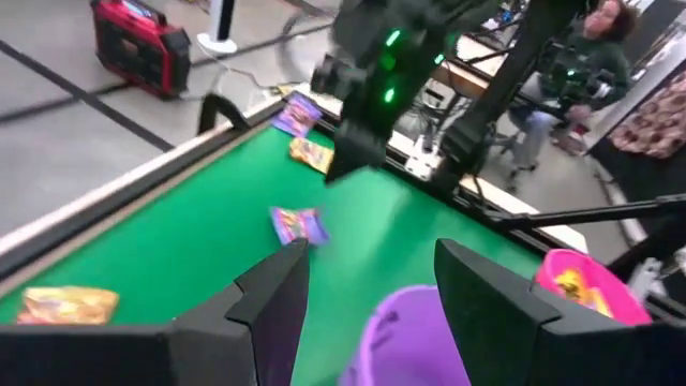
Could you estimate how far the spot at 166,168 is from the camera? Maybe 49.0 cm.
How much extra depth does the spot at 649,80 have over the spot at 238,220? Estimated 316.6 cm.
Need depth of the spot at 534,214 from the camera. That's 66.6 cm.
In this photo, does the spot at 400,284 lie less than 90 cm from the point the shot was taken from? Return a boolean. true
When you look at this picture and think about how far things are from the camera, which would you say is nearer, the spot at 119,120 or the spot at 665,232? The spot at 665,232 is closest.
For the log: distance between the spot at 119,120 and the spot at 649,80? It comes to 485.2 cm.
